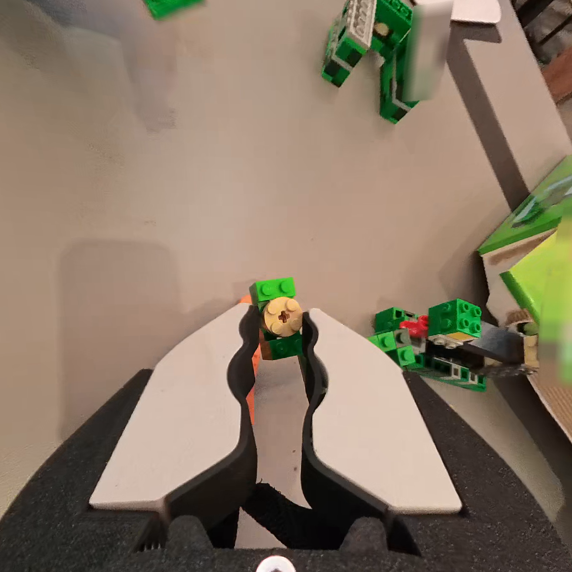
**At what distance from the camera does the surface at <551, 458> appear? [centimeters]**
Its depth is about 25.9 centimeters.

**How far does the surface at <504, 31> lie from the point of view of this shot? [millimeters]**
It's 447 millimeters away.

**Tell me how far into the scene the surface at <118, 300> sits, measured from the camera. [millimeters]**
It's roughly 153 millimeters from the lens.

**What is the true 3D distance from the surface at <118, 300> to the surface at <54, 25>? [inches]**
I'd say 5.4 inches.

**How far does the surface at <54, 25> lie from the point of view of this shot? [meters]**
It's 0.185 meters away.

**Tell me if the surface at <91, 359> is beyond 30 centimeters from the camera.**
No

